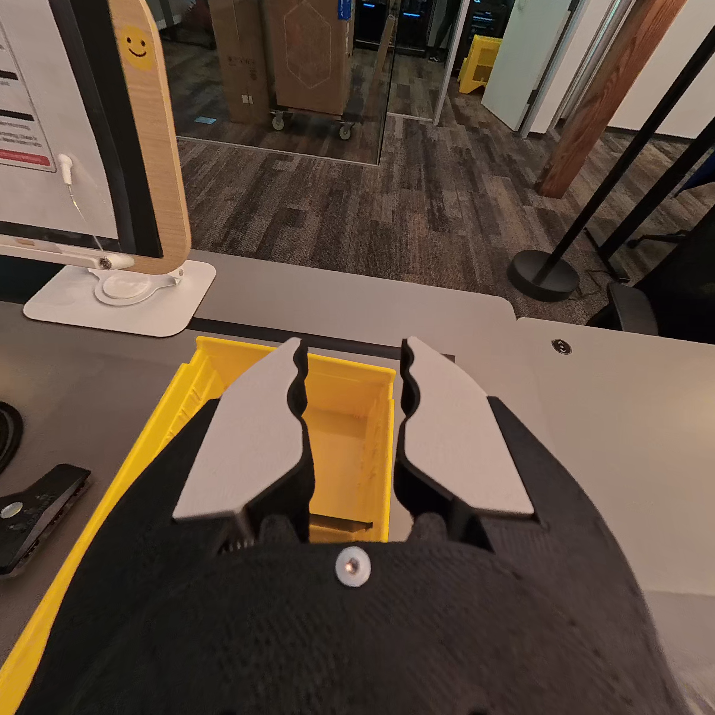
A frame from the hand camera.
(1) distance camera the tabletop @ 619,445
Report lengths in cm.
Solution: I'd estimate 44.1 cm.
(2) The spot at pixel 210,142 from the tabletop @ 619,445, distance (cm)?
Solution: I'd say 312.6 cm.
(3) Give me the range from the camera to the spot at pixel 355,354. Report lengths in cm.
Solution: It's roughly 45.0 cm from the lens.
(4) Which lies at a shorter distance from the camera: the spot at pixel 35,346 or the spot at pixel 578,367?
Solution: The nearer one is the spot at pixel 35,346.
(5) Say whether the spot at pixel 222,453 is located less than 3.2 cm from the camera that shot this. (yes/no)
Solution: No
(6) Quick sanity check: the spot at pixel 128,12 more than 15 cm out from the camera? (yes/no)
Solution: Yes
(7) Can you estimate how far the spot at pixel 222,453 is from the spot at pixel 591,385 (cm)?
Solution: 60.1 cm or so.
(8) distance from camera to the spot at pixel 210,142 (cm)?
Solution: About 240.9 cm.
